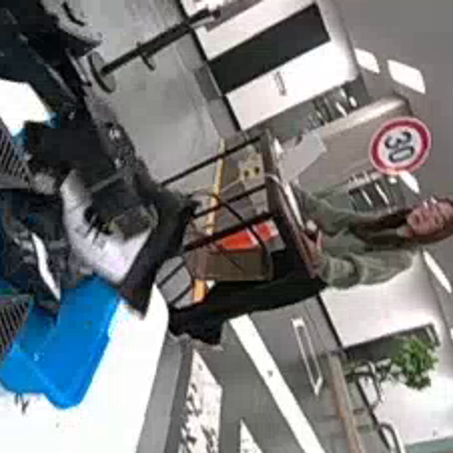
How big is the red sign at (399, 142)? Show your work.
Real size ≈ 39.7 cm
Edges: (399, 119), (399, 171)
Apparent size = 171 - 119 = 52 px
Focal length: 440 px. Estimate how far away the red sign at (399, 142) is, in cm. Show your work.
Distance from the camera = focal length × real size / apparent size = 440 × 39.7 / 52 = 335.9 cm
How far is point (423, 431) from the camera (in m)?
6.70
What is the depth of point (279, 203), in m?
1.70
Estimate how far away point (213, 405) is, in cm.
264.8
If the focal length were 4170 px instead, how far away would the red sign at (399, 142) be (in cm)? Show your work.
Distance from the camera = focal length × real size / apparent size = 4170 × 39.7 / 52 = 3183.6 cm
